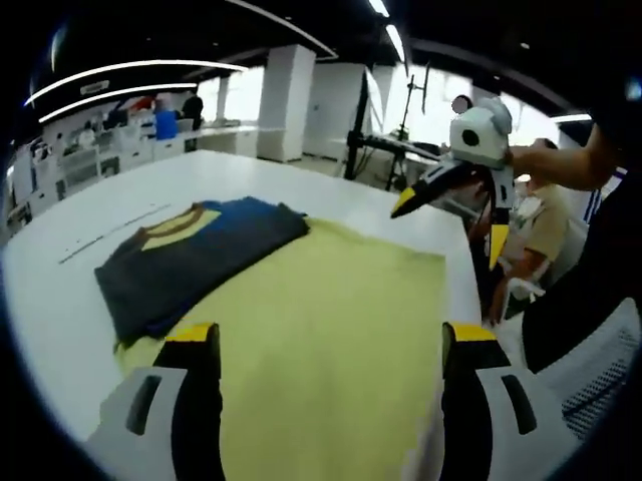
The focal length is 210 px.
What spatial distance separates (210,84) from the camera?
436.1cm

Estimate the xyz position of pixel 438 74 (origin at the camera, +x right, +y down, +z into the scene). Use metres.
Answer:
(2.192, -3.240, 2.956)

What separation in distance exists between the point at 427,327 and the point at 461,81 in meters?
4.870

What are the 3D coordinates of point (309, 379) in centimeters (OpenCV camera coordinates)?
(-1.6, 11.0, 13.6)

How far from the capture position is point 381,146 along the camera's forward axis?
69.2 centimetres

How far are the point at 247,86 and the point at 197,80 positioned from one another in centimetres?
212.8

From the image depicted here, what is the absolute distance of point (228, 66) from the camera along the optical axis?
12.446 ft

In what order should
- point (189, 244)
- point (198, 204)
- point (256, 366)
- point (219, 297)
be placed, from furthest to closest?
point (198, 204), point (189, 244), point (219, 297), point (256, 366)

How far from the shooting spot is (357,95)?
3.901m

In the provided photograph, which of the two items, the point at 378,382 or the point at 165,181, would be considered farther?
the point at 165,181

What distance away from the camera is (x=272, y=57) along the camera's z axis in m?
3.245

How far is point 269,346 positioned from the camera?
156mm

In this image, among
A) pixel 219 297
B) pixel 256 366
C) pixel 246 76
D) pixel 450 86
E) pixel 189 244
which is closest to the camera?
pixel 256 366

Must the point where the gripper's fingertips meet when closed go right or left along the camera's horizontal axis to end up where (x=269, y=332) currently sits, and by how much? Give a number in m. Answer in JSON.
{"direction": "left", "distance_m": 0.051}

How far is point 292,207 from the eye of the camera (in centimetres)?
40.1

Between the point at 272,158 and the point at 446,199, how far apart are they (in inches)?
141.95

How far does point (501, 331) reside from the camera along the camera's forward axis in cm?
62.7

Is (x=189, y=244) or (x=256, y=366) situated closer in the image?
(x=256, y=366)

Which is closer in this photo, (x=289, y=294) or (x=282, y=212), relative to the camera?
(x=289, y=294)

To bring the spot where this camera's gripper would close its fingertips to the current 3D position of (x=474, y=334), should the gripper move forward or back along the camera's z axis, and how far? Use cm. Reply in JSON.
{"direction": "back", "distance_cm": 4.8}

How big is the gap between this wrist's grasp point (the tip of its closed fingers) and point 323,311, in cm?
8.0

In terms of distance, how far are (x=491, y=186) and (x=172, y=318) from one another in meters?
0.378

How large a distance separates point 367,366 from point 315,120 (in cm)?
513.7

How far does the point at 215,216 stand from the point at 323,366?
29.1cm

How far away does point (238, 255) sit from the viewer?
0.813 feet

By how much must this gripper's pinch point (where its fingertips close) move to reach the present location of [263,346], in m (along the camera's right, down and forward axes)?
(-0.053, 0.042, 0.030)

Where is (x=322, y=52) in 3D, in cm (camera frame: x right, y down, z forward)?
(-17.1, -405.7, 343.5)
